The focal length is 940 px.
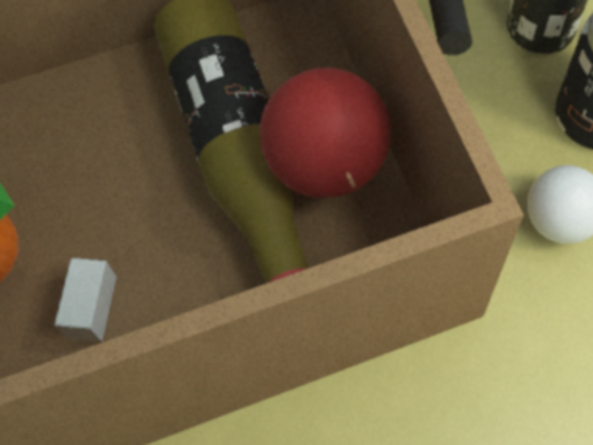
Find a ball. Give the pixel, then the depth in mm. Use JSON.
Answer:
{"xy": [567, 205], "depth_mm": 591}

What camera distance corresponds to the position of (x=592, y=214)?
59.3 cm

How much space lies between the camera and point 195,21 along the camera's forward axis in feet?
2.119

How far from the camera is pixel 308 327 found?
50.1cm

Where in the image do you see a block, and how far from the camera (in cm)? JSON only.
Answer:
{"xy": [86, 300], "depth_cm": 60.3}

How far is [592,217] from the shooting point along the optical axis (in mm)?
594

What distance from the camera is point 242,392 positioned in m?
0.572

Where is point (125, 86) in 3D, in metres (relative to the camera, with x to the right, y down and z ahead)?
(-0.127, -0.101, 0.699)

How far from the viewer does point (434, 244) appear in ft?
1.503

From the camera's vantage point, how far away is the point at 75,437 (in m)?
0.532

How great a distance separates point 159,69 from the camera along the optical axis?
2.305ft
